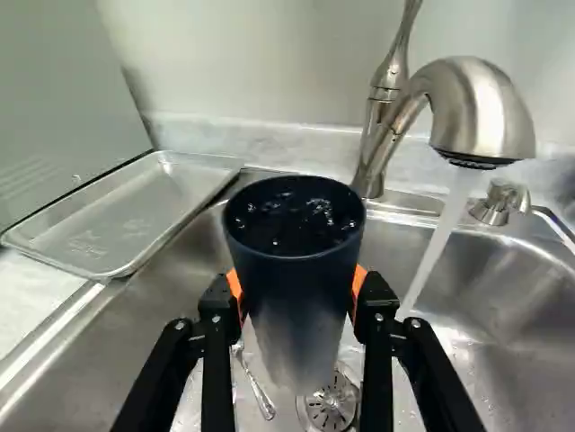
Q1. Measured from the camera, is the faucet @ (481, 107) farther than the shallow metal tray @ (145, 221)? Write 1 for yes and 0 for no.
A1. 0

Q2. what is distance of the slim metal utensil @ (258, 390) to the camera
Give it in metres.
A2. It's about 0.346 metres away.

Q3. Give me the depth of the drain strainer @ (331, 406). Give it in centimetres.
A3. Looks like 33.3 centimetres.

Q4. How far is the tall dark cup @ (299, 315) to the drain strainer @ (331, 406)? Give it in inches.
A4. About 12.7 inches, straight-line.

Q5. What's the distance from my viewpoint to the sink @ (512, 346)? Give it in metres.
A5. It's 0.311 metres away.

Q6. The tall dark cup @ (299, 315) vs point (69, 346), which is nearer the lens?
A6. The tall dark cup @ (299, 315) sits closer.

